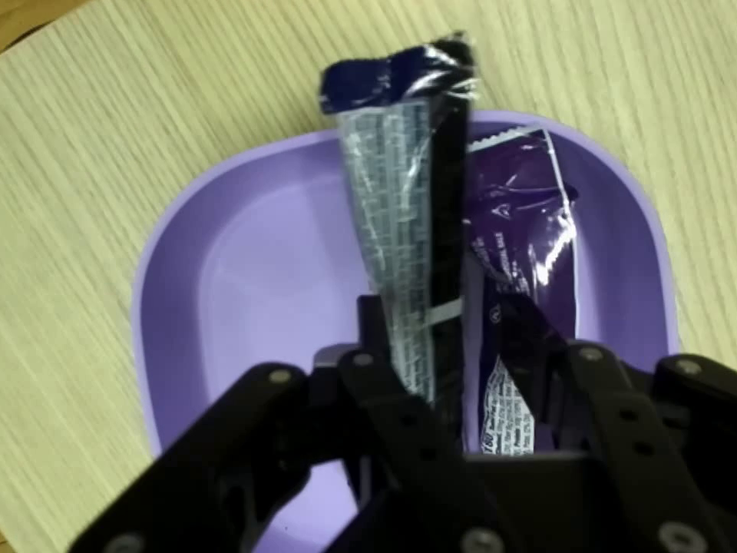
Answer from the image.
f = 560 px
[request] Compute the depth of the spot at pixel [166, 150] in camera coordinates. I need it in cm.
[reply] 20.6 centimeters
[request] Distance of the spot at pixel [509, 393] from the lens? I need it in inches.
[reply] 7.6 inches
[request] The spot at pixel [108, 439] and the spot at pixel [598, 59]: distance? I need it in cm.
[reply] 24.1 centimeters
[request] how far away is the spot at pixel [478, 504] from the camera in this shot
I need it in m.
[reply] 0.076 meters
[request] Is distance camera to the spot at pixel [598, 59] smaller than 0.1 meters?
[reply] no
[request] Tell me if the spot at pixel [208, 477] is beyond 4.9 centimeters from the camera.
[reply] yes
